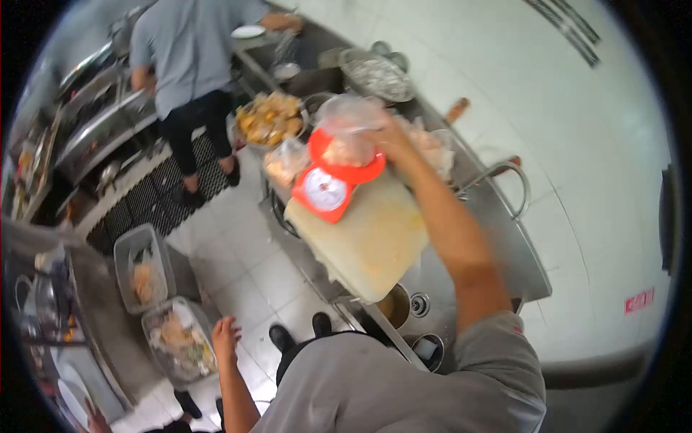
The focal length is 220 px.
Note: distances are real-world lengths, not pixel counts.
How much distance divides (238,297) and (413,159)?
4.051 ft

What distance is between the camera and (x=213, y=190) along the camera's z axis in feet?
4.44

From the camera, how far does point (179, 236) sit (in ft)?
3.89

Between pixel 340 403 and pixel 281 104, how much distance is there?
68.8cm

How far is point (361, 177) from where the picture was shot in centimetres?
46.4

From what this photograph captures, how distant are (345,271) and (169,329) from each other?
78.4 centimetres

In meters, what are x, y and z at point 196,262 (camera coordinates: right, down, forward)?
(-0.882, 0.266, 1.148)

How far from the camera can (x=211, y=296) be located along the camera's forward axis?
1129 millimetres

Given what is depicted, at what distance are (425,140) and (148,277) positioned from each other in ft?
4.08

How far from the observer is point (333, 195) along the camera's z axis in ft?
1.74

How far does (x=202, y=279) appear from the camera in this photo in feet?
3.74

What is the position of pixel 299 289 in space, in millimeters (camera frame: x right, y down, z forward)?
(-234, 420, 1273)

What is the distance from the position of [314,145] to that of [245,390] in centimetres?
56.7

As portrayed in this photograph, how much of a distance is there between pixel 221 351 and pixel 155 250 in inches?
27.09

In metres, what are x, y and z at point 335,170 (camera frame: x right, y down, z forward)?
(-0.007, -0.102, 0.457)

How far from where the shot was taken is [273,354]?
3.519 feet

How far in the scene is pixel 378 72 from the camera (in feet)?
2.17

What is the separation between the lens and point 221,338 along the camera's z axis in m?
0.40
